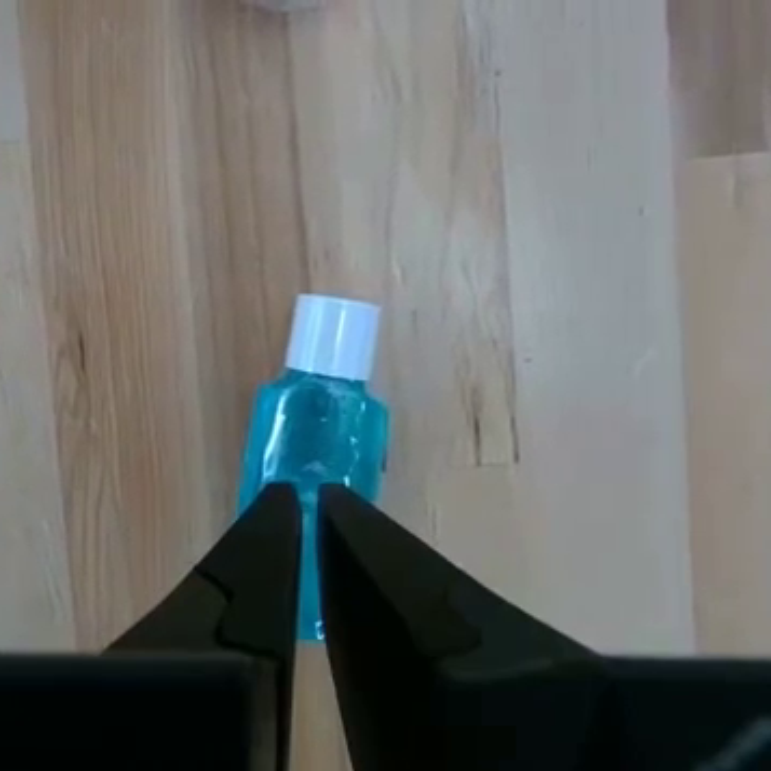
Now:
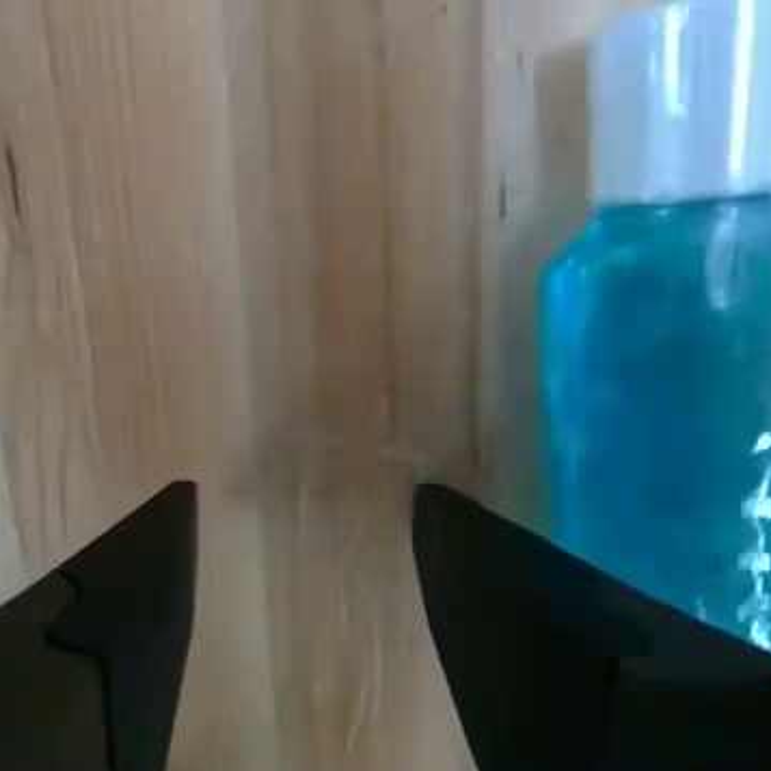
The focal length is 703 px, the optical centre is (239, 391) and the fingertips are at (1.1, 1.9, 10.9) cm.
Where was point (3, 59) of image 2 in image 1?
[80, 293]
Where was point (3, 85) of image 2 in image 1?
[80, 306]
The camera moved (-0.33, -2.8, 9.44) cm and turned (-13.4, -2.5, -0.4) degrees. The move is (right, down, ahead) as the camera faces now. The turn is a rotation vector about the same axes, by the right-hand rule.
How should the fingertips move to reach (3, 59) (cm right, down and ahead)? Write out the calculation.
In image 1: (80, 293)
Lens distortion: small
With the camera's turn undone = (80, 293) rotated by (13.4, 2.5, 0.4) degrees = (104, 117)
Parallax in x = 104 − 3 = 101 px
Pixels from centre = 104 − 239 = -135 px
Depth = (focal length × move right − pixels from centre × move ahead) / parallax = (703 × (-0.33) − (-135) × 9.44) / 101 = (-231.99 − (-1274.4)) / 101 = 1042.41 / 101 = 10.3 cm
Right of the camera = (x − centre x) × depth / focal length = (3 − 239) × 10.3 / 703 = -3.5 cm
Down from the camera = (y − centre y) × depth / focal length = (59 − 391) × 10.3 / 703 = -4.9 cm
From the fingertips = (right, down, depth) − fingertips = (-3.5, -4.9, 10.3) − (1.1, 1.9, 10.9) = (-4.6, -6.8, -0.6) cm
Between the fingers? no
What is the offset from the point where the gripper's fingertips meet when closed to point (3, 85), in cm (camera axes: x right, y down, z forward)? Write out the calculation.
In image 1: (80, 306)
Lens distortion: small
With the camera's turn undone = (80, 306) rotated by (13.4, 2.5, 0.4) degrees = (105, 132)
Parallax in x = 105 − 3 = 102 px
Pixels from centre = 105 − 239 = -134 px
Depth = (focal length × move right − pixels from centre × move ahead) / parallax = (703 × (-0.33) − (-134) × 9.44) / 102 = (-231.99 − (-1264.96)) / 102 = 1032.97 / 102 = 10.1 cm
Right of the camera = (x − centre x) × depth / focal length = (3 − 239) × 10.1 / 703 = -3.4 cm
Down from the camera = (y − centre y) × depth / focal length = (85 − 391) × 10.1 / 703 = -4.4 cm
From the fingertips = (right, down, depth) − fingertips = (-3.4, -4.4, 10.1) − (1.1, 1.9, 10.9) = (-4.5, -6.3, -0.8) cm
Between the fingers? no
